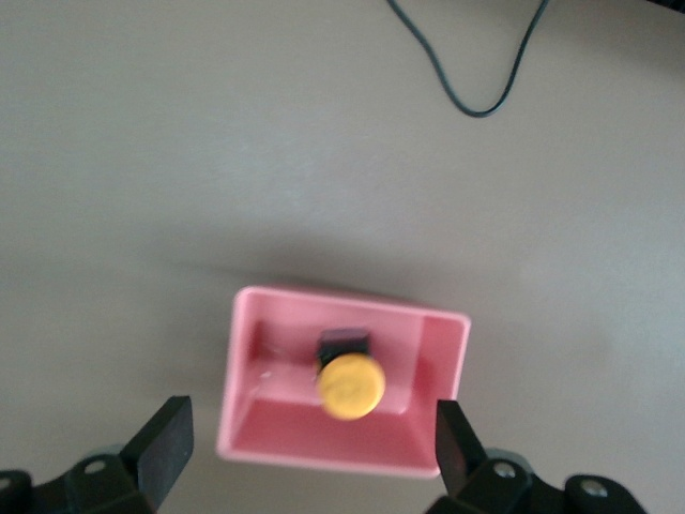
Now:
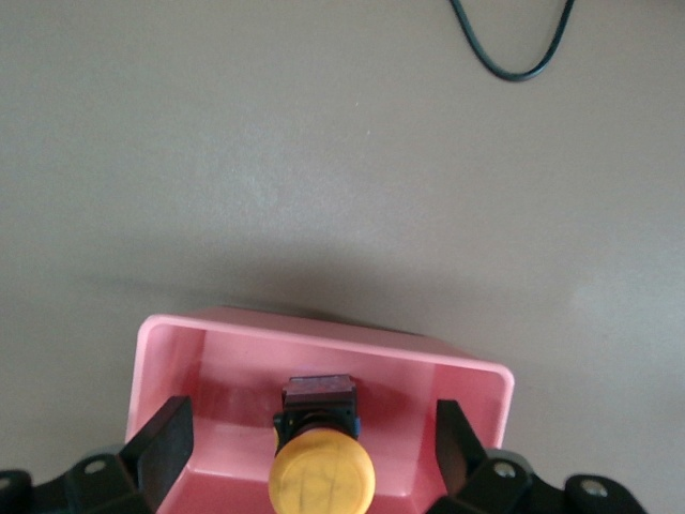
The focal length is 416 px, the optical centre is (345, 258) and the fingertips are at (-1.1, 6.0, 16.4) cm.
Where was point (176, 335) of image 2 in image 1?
[255, 300]
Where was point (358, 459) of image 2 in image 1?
[372, 371]
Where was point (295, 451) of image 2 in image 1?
[334, 367]
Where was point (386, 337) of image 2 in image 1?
[388, 300]
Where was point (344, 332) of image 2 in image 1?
[360, 296]
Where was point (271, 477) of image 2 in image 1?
[321, 383]
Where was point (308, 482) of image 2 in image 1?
[343, 385]
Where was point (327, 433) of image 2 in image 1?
[353, 356]
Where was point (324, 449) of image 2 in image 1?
[352, 365]
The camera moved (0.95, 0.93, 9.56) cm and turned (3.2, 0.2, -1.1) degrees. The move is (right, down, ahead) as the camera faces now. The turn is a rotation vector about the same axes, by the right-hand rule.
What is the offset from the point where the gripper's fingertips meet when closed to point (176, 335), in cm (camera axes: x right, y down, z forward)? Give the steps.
In image 1: (255, 300)
Lens distortion: small
Corrected for the turn = (255, 300) rotated by (-3.2, -0.2, 1.1) degrees = (252, 322)
Shift in x = 252 - 176 = 76 px
Pixels from centre = 252 - 345 = -93 px
Depth = (focal length × move right - pixels from centre × move ahead) / shift = (416 × 0.95 - (-93) × 9.56) / 76 = (395.2 - (-889.08)) / 76 = 1284.28 / 76 = 16.9 cm
Right of the camera = (x - centre x) × depth / focal length = (176 - 345) × 16.9 / 416 = -6.9 cm
Down from the camera = (y - centre y) × depth / focal length = (335 - 258) × 16.9 / 416 = 3.1 cm
Offset = (right, down, depth) - fingertips = (-6.9, 3.1, 16.9) - (-1.1, 6.0, 16.4) = (-5.8, -2.9, 0.5) cm
Would closing now pinch that exact spot? no
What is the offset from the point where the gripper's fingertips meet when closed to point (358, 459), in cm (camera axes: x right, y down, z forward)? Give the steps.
In image 1: (372, 371)
Lens distortion: small
Corrected for the turn = (372, 371) rotated by (-3.2, -0.2, 1.1) degrees = (369, 397)
Shift in y = 397 - 459 = -62 px
Pixels from centre = 397 - 258 = 139 px
Depth = (focal length × move down - pixels from centre × move ahead) / shift = (416 × 0.93 - 139 × 9.56) / (-62) = (386.88 - 1328.84) / (-62) = -941.96 / (-62) = 15.2 cm
Right of the camera = (x - centre x) × depth / focal length = (358 - 345) × 15.2 / 416 = 0.5 cm
Down from the camera = (y - centre y) × depth / focal length = (459 - 258) × 15.2 / 416 = 7.3 cm
Offset = (right, down, depth) - fingertips = (0.5, 7.3, 15.2) - (-1.1, 6.0, 16.4) = (1.6, 1.3, -1.2) cm
Would closing now pinch that exact spot? maybe
